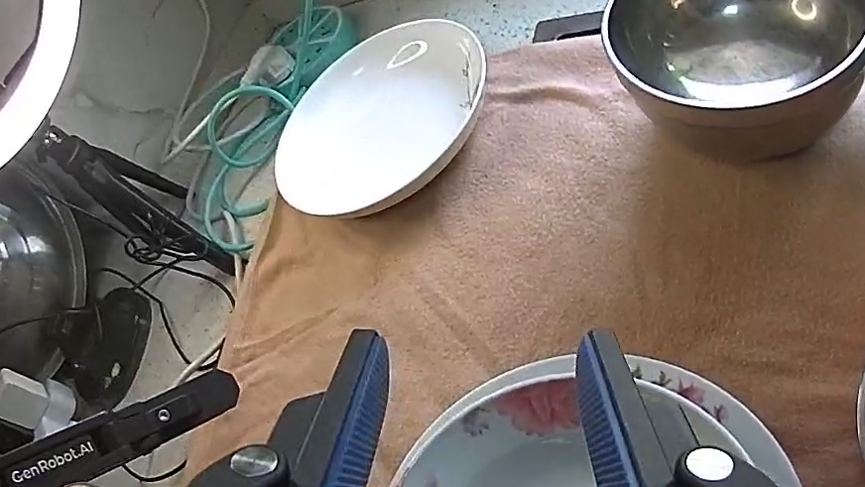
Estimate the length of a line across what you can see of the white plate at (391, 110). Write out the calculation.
Physical size: about 17.8 cm
Opposite edges: (292, 206), (474, 35)
Apparent size = sqrt((474 - 292)^2 + (206 - 35)^2) = 250 px
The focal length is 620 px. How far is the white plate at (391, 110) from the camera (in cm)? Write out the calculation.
Distance = focal length * physical size / apparent size = 620 * 17.8 / 250 = 44.1 cm
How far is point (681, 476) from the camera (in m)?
0.074
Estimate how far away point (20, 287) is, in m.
0.537
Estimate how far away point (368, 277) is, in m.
0.385
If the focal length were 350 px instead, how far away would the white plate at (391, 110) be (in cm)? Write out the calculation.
Distance = focal length * physical size / apparent size = 350 * 17.8 / 250 = 24.9 cm
